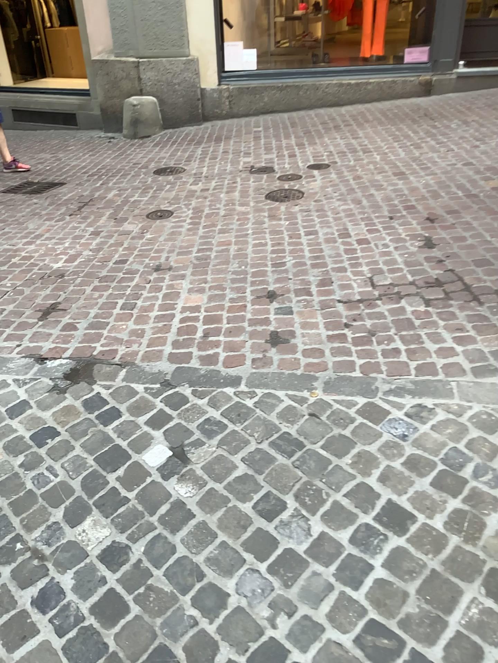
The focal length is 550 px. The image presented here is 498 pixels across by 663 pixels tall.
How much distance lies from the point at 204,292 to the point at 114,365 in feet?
2.30

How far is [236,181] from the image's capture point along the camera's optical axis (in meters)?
4.52

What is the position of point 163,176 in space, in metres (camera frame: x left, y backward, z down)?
(0.75, -4.90, -1.32)

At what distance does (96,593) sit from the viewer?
1.48 m

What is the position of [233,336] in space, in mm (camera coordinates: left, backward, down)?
(64, -2441, 55)

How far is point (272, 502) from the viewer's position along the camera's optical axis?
65.6 inches

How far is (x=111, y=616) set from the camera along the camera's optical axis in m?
1.43

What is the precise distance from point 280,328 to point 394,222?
1.41 m

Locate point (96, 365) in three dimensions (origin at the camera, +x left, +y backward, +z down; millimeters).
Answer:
(646, -2336, 174)

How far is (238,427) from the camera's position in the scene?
1937 millimetres

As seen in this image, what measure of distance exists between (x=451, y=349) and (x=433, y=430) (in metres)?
0.48

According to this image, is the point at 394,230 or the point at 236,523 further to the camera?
the point at 394,230

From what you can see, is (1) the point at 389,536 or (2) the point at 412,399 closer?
(1) the point at 389,536

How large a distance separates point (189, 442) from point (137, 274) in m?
1.44

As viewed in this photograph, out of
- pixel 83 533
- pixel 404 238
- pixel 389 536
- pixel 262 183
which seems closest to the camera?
pixel 389 536

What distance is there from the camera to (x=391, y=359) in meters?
2.19

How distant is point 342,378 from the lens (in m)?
2.12

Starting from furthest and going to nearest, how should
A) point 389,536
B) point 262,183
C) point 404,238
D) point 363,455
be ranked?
point 262,183, point 404,238, point 363,455, point 389,536

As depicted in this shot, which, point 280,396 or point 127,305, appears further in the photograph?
point 127,305

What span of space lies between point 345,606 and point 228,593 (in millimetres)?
302

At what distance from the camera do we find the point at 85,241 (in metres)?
3.64

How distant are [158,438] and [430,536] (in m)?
0.94

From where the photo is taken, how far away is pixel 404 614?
1359mm
